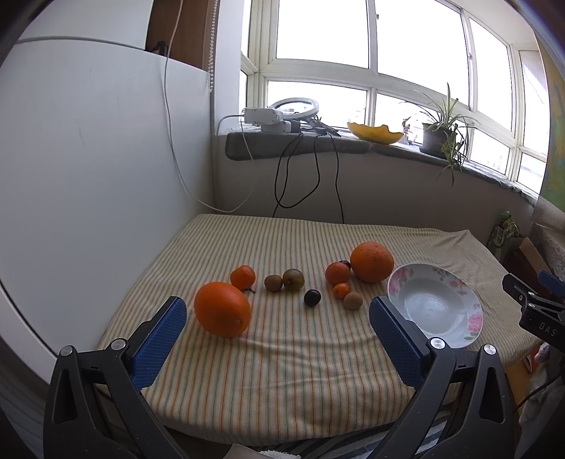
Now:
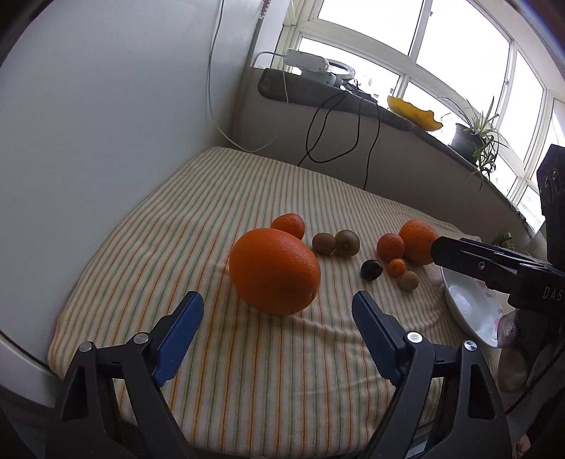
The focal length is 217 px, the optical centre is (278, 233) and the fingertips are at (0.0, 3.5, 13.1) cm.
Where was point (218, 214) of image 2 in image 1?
[197, 273]
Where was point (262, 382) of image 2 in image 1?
[214, 379]
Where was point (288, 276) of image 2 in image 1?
[220, 311]
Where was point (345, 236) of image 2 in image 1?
[288, 275]
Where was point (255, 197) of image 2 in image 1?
[226, 255]
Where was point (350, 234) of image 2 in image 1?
[292, 272]
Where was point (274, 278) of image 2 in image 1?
[212, 313]
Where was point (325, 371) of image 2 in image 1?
[260, 374]
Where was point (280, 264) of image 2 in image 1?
[215, 304]
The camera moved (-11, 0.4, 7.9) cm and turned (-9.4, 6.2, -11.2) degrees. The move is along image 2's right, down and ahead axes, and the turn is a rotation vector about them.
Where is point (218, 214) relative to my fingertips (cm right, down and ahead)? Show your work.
Same point in image 1: (197, 273)
Lens distortion: too large to triangulate
Estimated depth ≈ 26.6 cm
Right of the camera ≈ -7.6 cm
Down from the camera ≈ -2.5 cm
From the fingertips = (right, down, depth) - fingertips = (-7.6, -2.5, 26.6) - (0.0, 3.5, 13.1) = (-7.6, -6.0, 13.5) cm
Between the fingers? no
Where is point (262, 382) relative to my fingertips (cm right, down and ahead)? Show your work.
Same point in image 1: (214, 379)
Lens distortion: too large to triangulate
Estimated depth ≈ 13.0 cm
Right of the camera ≈ -1.2 cm
Down from the camera ≈ 10.7 cm
From the fingertips = (right, down, depth) - fingertips = (-1.2, 10.7, 13.0) - (0.0, 3.5, 13.1) = (-1.2, 7.2, -0.1) cm
Between the fingers? no
